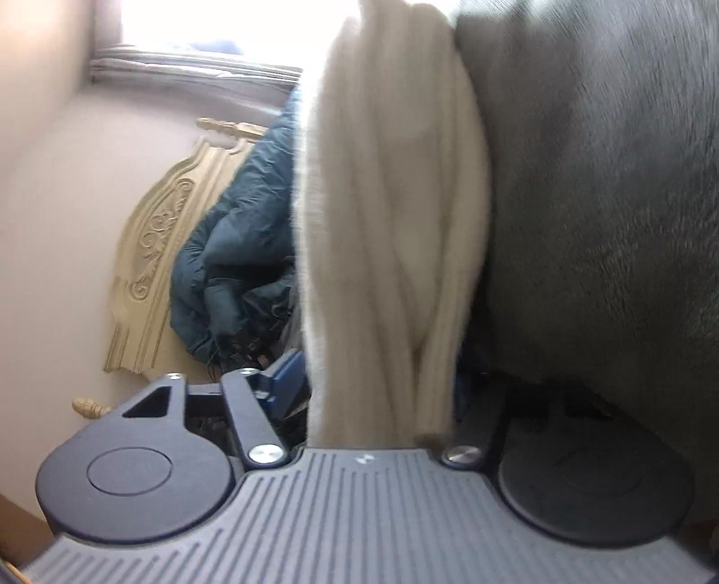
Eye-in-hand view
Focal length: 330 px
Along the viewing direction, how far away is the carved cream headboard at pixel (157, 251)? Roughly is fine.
137 cm
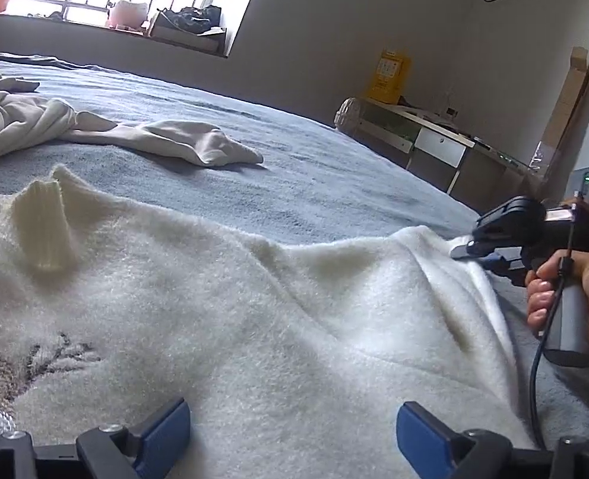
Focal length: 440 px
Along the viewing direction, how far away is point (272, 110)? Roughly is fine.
129 cm
